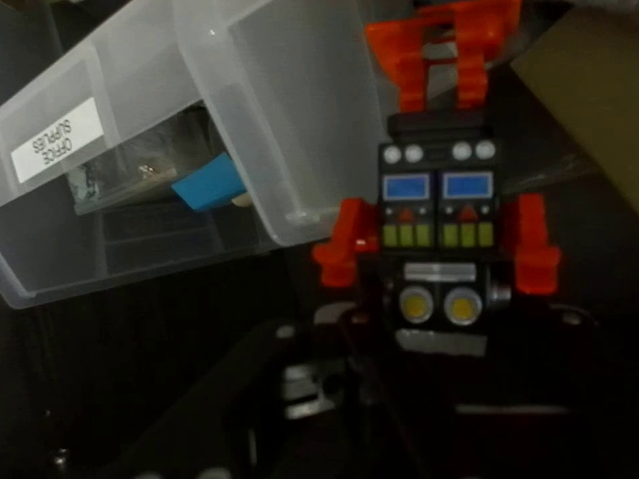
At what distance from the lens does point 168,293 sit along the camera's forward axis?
46.3cm

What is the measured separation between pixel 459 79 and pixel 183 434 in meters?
0.112

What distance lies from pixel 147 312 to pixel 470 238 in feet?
1.241

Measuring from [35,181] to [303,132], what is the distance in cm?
19.1

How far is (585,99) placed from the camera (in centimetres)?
17.3

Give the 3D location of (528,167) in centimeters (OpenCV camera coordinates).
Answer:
(15.0, -5.1, 34.2)

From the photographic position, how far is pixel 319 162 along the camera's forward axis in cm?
16.8

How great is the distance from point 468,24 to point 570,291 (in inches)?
12.77

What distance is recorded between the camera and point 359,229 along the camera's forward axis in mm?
133

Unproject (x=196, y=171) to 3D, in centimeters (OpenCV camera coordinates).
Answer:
(-7.7, -4.3, 31.3)

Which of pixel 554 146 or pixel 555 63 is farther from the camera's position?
pixel 554 146

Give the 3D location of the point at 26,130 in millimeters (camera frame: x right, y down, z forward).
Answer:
(-157, -59, 273)

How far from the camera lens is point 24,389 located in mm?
358

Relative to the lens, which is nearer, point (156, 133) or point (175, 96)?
point (175, 96)

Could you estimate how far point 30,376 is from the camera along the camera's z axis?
0.362 meters

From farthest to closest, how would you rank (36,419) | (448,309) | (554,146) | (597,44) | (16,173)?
(36,419) > (554,146) > (16,173) > (597,44) > (448,309)

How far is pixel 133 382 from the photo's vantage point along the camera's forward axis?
1.380 ft

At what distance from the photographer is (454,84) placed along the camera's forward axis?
209 millimetres

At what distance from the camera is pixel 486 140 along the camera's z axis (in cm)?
12.5

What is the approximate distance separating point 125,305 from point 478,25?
381mm

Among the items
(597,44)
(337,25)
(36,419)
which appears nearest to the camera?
(597,44)

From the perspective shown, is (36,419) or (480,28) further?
(36,419)

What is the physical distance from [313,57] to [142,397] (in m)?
0.352
